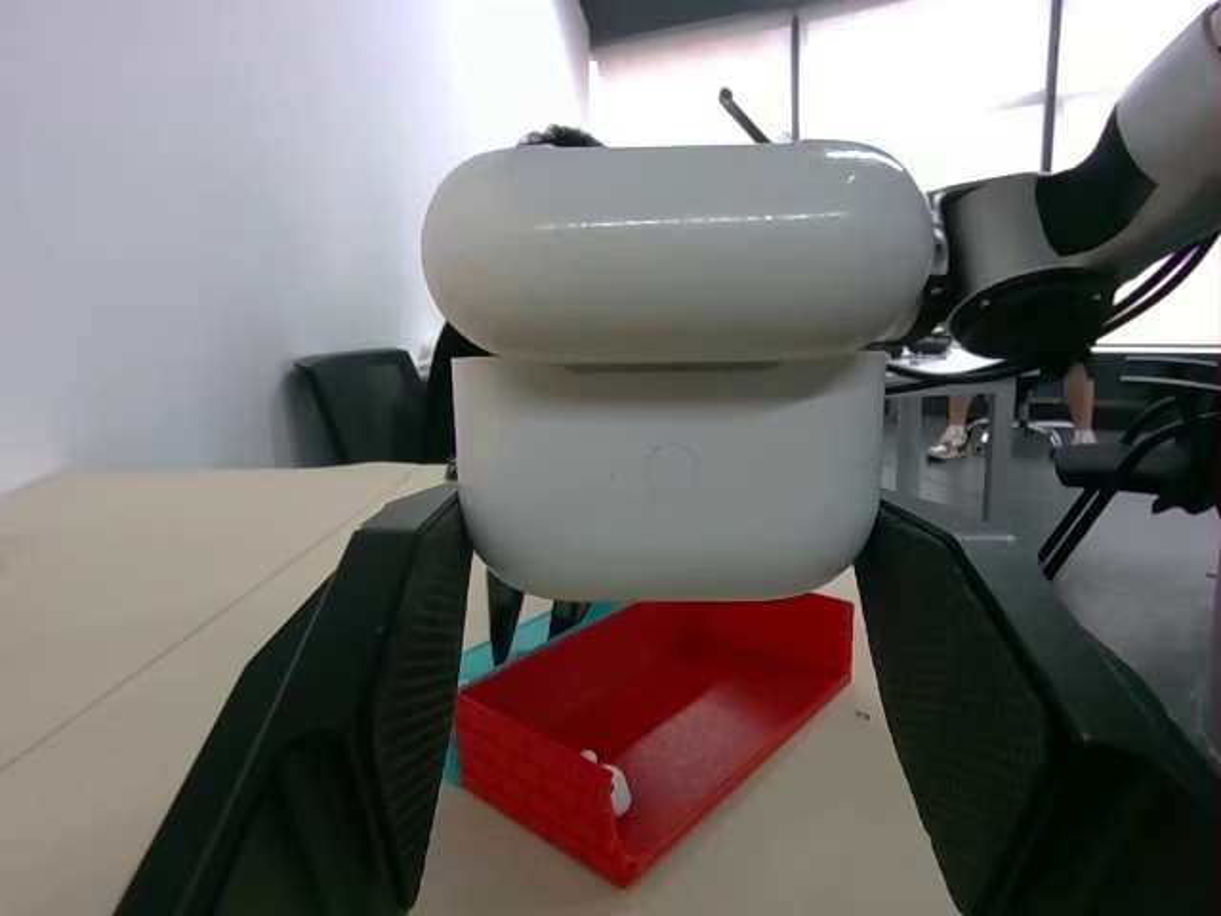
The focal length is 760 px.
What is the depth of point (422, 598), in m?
0.08
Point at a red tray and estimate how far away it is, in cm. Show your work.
Position in the image: (683, 695)
Edge pixels: (592, 624), (740, 783)
Apparent size = √((740 - 592)² + (783 - 624)²) = 217 px
Actual size ≈ 8.7 cm
Depth = focal length · actual size / apparent size = 760 · 8.7 / 217 = 30.5 cm
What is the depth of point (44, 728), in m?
0.34
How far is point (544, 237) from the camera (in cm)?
7.1
